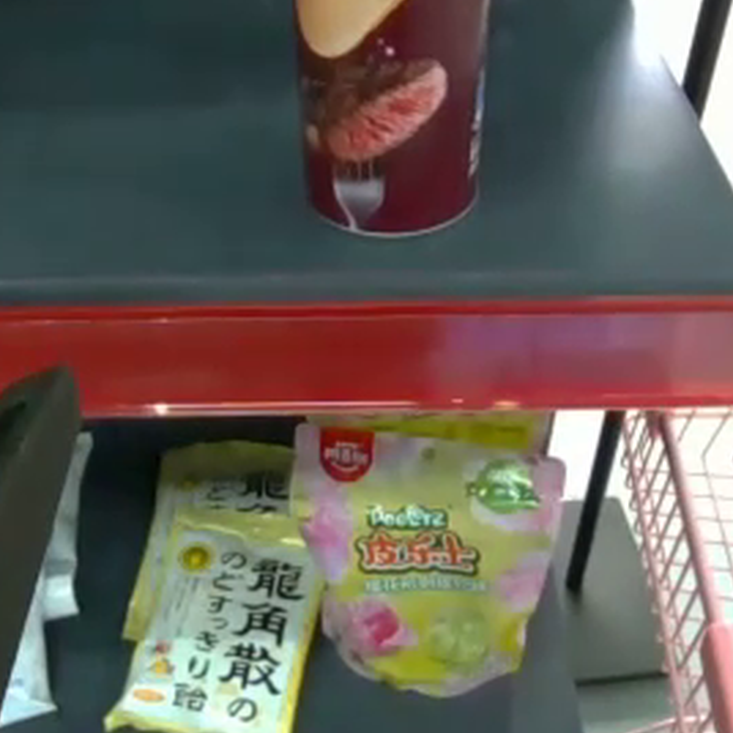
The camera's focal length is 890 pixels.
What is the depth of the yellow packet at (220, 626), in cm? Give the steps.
True span ≈ 11.7 cm
Opposite edges: (156, 613), (308, 645)
Apparent span = √((308 - 156)² + (645 - 613)²) = 155 px
Distance = focal length · true span / apparent span = 890 · 11.7 / 155 = 67.2 cm
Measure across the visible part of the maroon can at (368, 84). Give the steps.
True span ≈ 6.0 cm
Opposite edges: (302, 84), (482, 84)
Apparent span = 482 - 302 = 180 px
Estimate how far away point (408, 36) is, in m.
0.27
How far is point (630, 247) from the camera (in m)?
0.31
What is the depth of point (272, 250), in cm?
31.9
